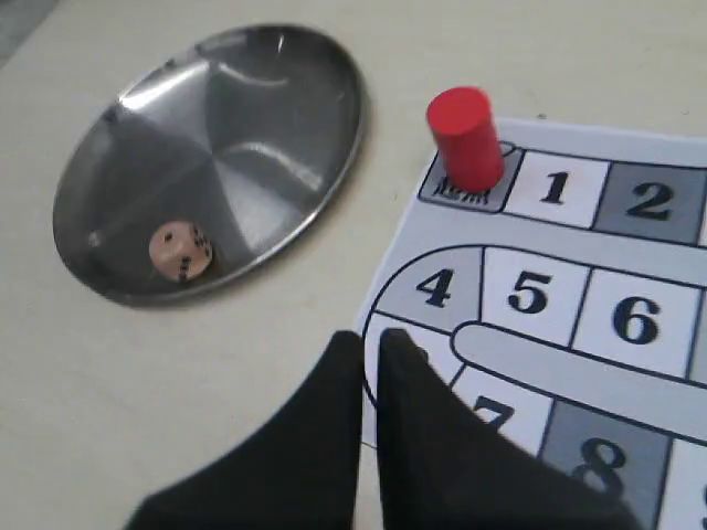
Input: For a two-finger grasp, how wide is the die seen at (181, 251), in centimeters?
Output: I'd say 3.8 cm.
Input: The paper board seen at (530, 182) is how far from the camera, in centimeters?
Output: The camera is 32.5 cm from the paper board seen at (530, 182).
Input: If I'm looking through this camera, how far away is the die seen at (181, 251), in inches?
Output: Estimated at 13.1 in.
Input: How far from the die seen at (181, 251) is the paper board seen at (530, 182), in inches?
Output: That's roughly 8.4 in.
